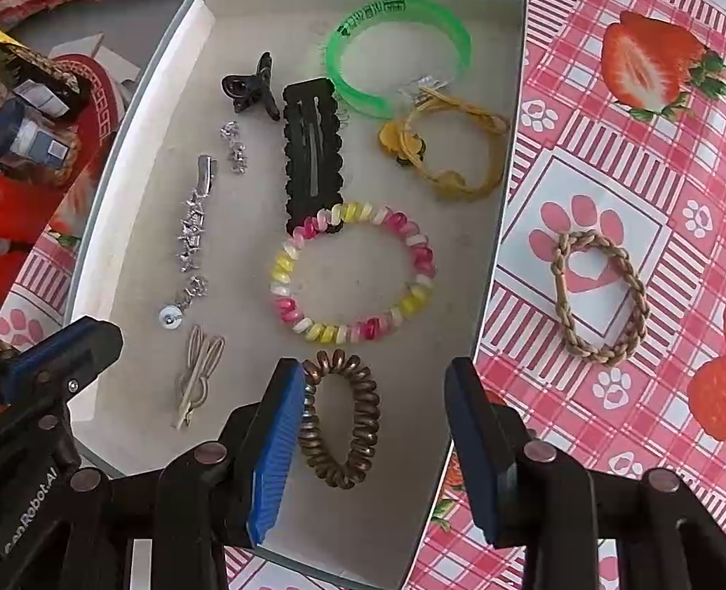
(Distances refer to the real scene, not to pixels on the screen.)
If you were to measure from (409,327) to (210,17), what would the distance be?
0.242m

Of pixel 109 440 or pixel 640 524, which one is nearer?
pixel 640 524

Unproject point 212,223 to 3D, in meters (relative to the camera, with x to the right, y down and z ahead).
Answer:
(-0.080, -0.037, 0.218)

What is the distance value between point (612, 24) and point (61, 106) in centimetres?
72.3

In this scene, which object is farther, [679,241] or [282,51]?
[282,51]

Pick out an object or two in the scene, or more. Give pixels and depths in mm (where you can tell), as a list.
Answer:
- beige rabbit-ear clip [198, 374]: 209 mm
- pink-yellow coil bracelet [353, 269]
- green bangle [398, 55]
- bronze coil hair tie [344, 419]
- braided tan tie [598, 297]
- shallow white tray [132, 149]: 218 mm

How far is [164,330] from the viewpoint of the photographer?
0.219 meters

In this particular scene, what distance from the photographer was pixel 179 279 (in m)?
0.220

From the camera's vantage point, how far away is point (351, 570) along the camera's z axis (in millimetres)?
162

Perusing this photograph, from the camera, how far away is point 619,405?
0.165 m

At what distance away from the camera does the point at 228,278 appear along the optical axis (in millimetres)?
211

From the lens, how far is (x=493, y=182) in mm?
184

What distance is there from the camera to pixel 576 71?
186mm

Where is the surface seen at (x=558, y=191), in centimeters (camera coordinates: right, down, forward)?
(9.1, -4.7, 18.3)

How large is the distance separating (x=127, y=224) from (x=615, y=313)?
0.876 ft

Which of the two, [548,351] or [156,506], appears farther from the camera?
[548,351]

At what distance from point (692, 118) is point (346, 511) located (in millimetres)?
267

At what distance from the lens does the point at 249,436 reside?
0.288 feet
